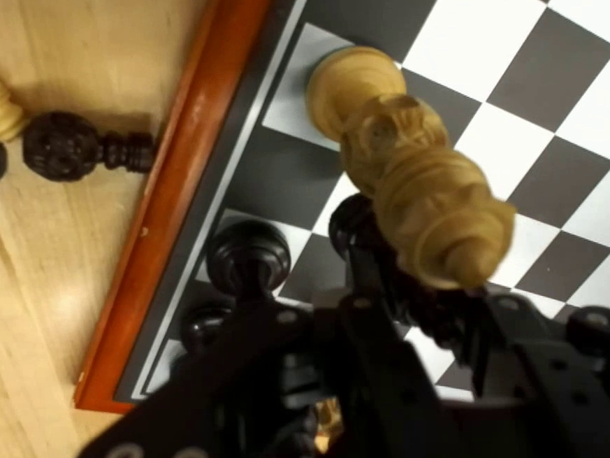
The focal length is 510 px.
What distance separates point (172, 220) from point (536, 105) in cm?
15.6

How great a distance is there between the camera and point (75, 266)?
24.1 cm

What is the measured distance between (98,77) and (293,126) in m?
0.07

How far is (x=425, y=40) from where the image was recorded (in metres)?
0.18

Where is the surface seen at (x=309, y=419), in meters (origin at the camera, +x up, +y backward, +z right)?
(-0.045, -0.121, 0.001)

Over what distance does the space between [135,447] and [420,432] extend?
0.04 meters

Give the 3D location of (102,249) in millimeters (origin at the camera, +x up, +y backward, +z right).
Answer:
(-10, -238, -93)

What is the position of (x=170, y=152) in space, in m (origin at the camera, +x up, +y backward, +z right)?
(0.029, -0.199, -0.052)

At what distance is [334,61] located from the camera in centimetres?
17.7

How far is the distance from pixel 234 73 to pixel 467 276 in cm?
11.6

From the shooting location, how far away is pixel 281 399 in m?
0.12

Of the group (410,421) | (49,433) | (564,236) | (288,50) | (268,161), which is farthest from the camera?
(49,433)

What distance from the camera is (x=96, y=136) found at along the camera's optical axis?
192mm

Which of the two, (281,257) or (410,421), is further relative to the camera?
(281,257)

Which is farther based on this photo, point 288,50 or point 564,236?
point 564,236

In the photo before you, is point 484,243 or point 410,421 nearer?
point 410,421

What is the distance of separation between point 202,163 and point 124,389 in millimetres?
135

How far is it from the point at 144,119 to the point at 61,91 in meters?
0.03

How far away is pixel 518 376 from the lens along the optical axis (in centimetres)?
9.4

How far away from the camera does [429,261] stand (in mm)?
109

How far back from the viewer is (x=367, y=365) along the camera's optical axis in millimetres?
97

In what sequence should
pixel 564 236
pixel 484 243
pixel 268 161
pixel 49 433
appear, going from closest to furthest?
1. pixel 484 243
2. pixel 268 161
3. pixel 564 236
4. pixel 49 433

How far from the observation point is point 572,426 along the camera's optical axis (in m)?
0.08
